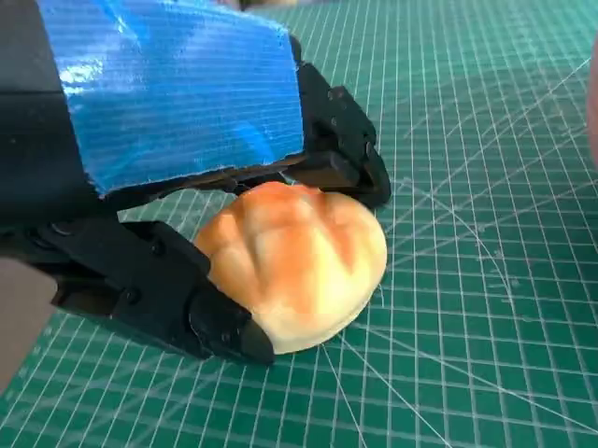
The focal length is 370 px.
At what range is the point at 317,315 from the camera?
121mm

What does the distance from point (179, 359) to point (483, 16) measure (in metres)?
0.352

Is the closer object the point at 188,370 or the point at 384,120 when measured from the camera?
the point at 188,370

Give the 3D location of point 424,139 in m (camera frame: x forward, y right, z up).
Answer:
(0.221, 0.077, 0.053)

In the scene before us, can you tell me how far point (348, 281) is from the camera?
127 mm

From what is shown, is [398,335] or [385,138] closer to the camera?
[398,335]

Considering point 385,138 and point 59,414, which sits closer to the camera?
point 59,414

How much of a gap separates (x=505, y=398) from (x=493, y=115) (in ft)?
0.557

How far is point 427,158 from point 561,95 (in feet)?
0.337

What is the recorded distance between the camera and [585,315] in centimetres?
14.2

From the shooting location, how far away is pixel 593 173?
185 mm

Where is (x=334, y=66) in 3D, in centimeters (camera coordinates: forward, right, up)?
(29.4, 2.9, 12.9)

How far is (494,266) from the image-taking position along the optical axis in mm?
161

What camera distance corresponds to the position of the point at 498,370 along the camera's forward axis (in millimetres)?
134

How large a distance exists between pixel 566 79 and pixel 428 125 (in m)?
0.101

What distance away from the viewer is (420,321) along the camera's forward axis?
0.150 m

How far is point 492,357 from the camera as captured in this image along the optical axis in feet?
0.451

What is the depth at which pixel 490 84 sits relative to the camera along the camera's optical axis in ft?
0.811

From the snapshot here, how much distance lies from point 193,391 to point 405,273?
0.103 meters

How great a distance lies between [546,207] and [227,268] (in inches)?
6.13

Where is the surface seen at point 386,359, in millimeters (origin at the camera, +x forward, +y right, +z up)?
(143, 35, -52)
